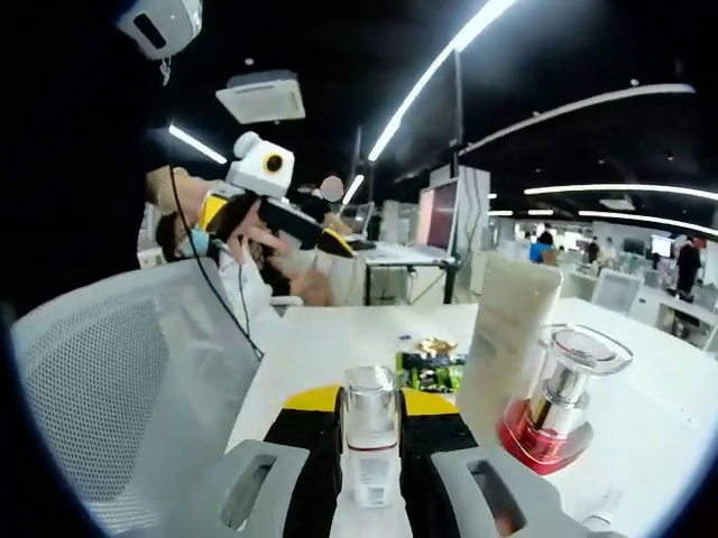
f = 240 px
Which is more close to camera, point (359,123) or the cream tube seen at (507,336)?
Options: point (359,123) | the cream tube seen at (507,336)
the cream tube seen at (507,336)
Which is more close to camera, point (543,341) or point (479,390)?
Options: point (479,390) | point (543,341)
point (543,341)
Which is more close to camera, point (522,253) or point (370,328)?
Options: point (370,328) | point (522,253)
point (370,328)
Which is more close to camera, point (530,158) or point (454,160)?
Options: point (454,160) | point (530,158)
point (454,160)
Taking depth into account, what's the distance between point (370,328) and the cream tube seen at (507,336)?
Options: 127.0 cm | 71.5 cm | 40.2 cm
40.2 cm
Can you measure point (359,123) to point (530,158)?
Options: 205.9 cm | 131.9 cm | 321.4 cm | 84.5 cm
321.4 cm
